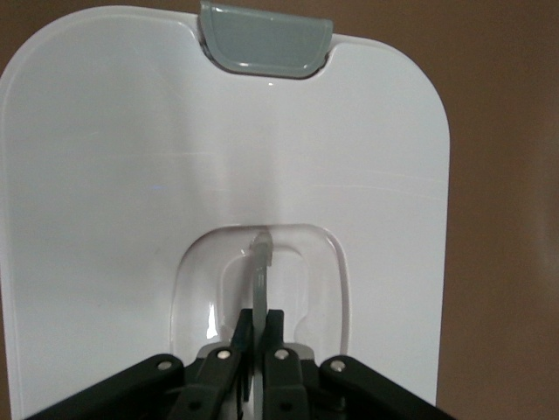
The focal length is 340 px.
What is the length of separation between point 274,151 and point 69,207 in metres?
0.11

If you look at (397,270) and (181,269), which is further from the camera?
(397,270)

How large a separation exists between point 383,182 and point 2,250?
204mm

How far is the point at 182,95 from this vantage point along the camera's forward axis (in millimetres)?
178

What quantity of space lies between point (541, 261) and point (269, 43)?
0.49 m

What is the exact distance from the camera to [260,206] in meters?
0.19

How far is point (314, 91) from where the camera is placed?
0.19 m

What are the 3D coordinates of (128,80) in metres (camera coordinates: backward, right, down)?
(-0.170, -0.077, -0.067)

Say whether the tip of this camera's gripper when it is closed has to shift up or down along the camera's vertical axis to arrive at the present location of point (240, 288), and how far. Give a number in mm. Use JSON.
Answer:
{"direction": "up", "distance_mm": 20}

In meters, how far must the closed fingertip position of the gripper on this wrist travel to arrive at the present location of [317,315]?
0.05

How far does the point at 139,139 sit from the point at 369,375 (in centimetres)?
15.1

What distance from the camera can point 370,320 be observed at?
0.691 ft

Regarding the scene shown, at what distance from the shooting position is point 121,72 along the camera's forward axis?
16.8 centimetres

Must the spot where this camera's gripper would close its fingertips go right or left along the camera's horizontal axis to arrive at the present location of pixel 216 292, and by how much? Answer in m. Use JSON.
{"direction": "left", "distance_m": 0.027}

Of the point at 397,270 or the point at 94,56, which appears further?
the point at 397,270

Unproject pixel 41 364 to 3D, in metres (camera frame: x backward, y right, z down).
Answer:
(-0.166, -0.119, 0.075)

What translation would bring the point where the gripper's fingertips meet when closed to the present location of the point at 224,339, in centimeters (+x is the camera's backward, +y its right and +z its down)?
(-3.2, -2.3, 1.0)

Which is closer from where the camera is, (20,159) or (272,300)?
(20,159)

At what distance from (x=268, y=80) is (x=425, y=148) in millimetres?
105

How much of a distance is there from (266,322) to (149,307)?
72mm

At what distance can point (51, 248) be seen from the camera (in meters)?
0.17

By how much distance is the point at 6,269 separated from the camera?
0.16m

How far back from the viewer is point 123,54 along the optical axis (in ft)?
0.55

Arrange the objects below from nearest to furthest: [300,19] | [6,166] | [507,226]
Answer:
[6,166] < [300,19] < [507,226]

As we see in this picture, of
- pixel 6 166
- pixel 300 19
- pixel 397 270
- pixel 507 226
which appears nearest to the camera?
pixel 6 166

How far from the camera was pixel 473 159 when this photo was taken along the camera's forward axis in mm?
421

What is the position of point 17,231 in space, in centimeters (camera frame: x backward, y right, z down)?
(-16.1, -12.8, 0.8)
